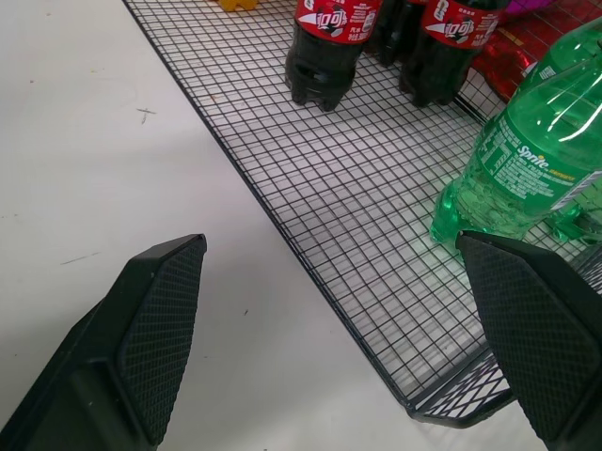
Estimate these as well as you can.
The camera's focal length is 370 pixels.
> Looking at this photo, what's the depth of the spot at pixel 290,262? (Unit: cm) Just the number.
23.4
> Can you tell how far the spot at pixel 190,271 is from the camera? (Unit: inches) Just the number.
3.5
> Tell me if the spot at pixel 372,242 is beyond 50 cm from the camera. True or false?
false
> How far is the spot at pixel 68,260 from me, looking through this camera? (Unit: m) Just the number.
0.202
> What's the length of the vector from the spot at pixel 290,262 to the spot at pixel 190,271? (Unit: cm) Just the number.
14.8
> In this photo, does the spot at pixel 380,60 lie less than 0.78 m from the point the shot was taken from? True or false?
true
